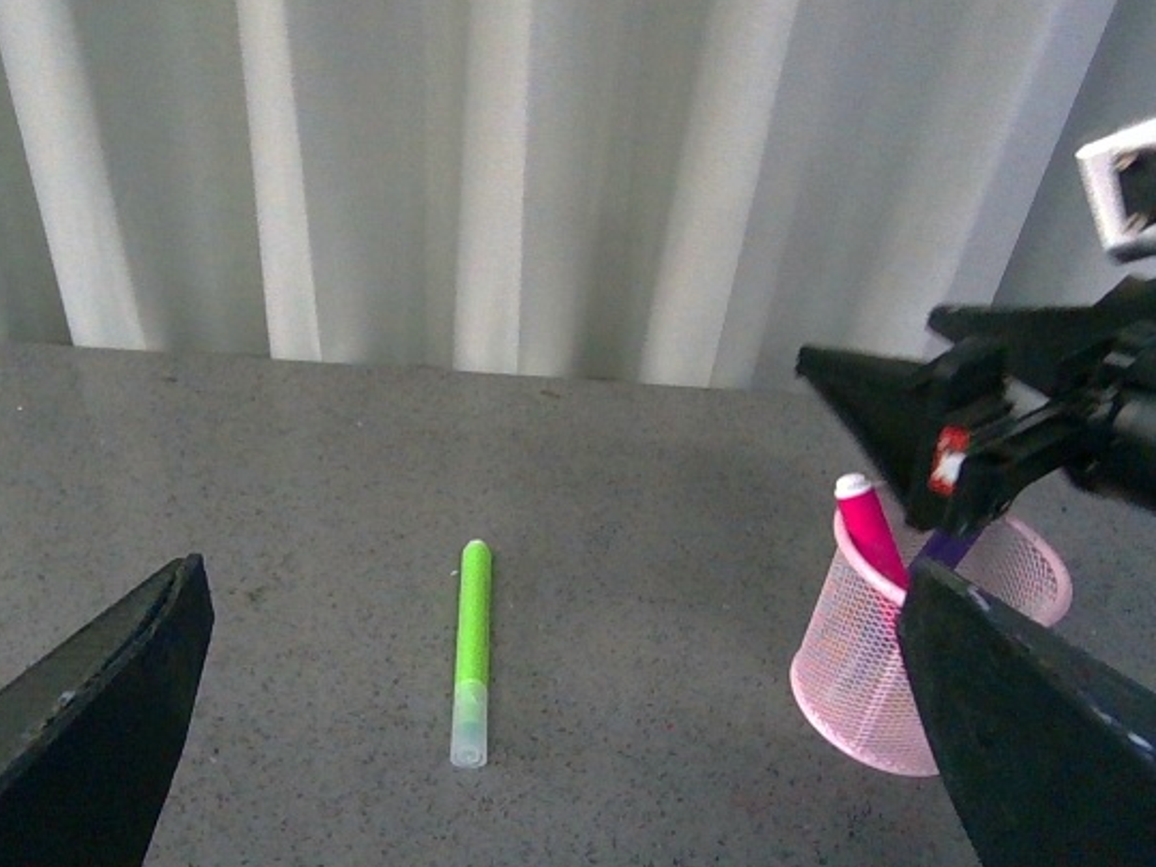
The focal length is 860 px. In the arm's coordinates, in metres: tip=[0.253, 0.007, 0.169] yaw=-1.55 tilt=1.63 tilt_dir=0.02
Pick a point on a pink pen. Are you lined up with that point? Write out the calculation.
Pink pen: pixel (858, 503)
Going straight down, the gripper lands: below the image
Error right in the image: about 0.164 m
Error up in the image: about 0.230 m
Image right, in the arm's axes = (cos(yaw), sin(yaw)) = (cos(-1.55), sin(-1.55)) = (0.021, -1.000)
Image up, in the arm's axes = (-sin(yaw), cos(yaw)) = (1.000, 0.021)
Move = error right * image right + error up * image up = 0.164 * (0.021, -1.000) + 0.230 * (1.000, 0.021) = (0.233, -0.159) m
Target = tip + move = (0.253, 0.007) + (0.233, -0.159) = (0.486, -0.152) m
Length of the move = sqrt(0.233^2 + (-0.159)^2) = 0.282 m
Lined up (within 0.02 m)? 0.282 >= 0.02, so no
